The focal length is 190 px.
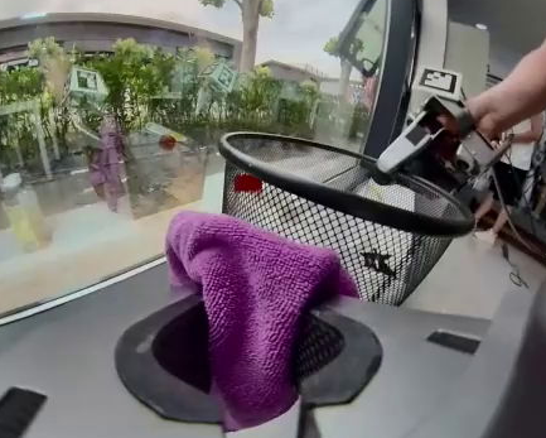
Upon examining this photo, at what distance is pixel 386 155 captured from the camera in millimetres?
214

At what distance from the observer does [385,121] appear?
2.862 feet

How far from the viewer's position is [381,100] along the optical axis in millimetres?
823

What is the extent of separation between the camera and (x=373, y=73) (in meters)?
0.757

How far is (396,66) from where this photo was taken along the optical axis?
2.315 feet

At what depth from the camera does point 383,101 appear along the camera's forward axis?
2.701 ft

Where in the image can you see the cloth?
(257,304)

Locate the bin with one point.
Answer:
[339,217]

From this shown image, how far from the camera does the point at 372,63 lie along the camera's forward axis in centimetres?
72.4

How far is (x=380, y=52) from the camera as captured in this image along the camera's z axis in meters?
0.707
